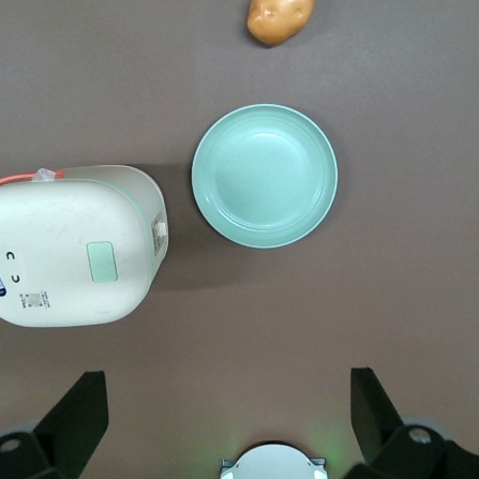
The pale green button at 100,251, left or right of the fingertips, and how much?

left by 15.4 cm

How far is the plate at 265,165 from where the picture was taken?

approximately 57.8 cm

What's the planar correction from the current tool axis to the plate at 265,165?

right by 1.7 cm and up by 7.8 cm

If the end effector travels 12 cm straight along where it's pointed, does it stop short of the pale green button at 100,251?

yes

